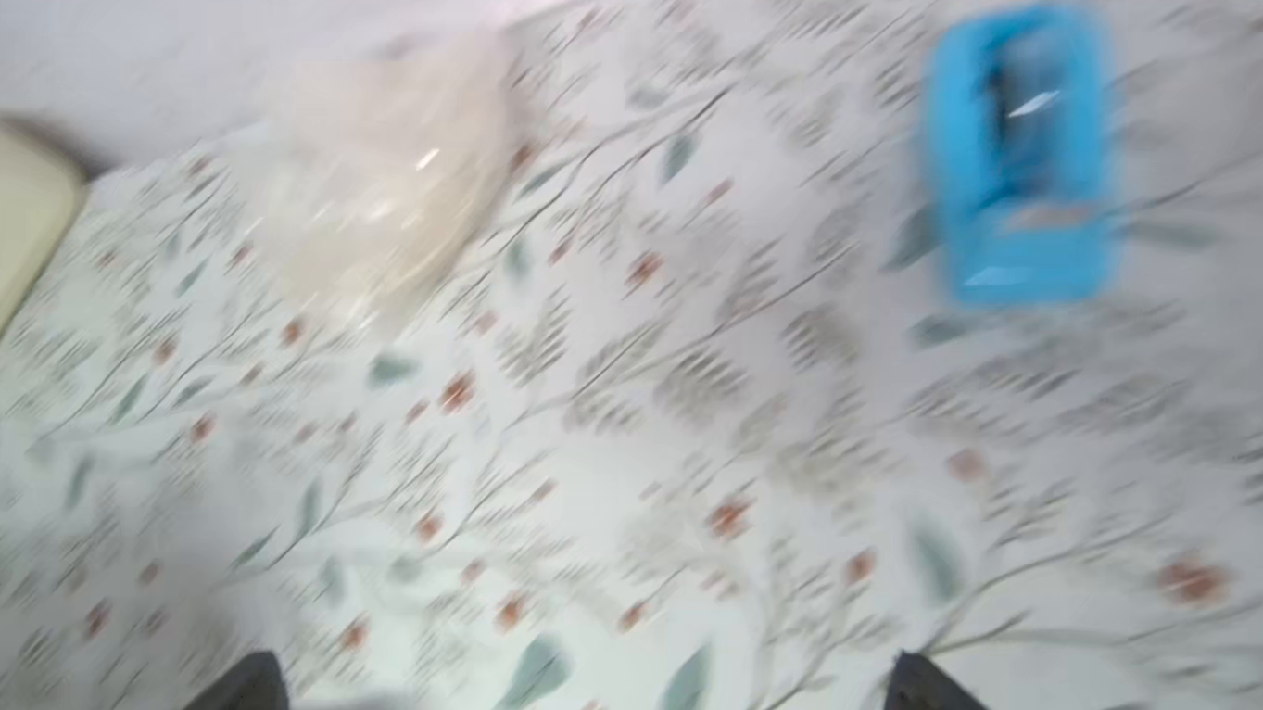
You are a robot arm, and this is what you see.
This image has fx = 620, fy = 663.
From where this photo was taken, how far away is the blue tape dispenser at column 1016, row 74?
23 centimetres
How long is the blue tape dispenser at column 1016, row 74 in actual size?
10 centimetres
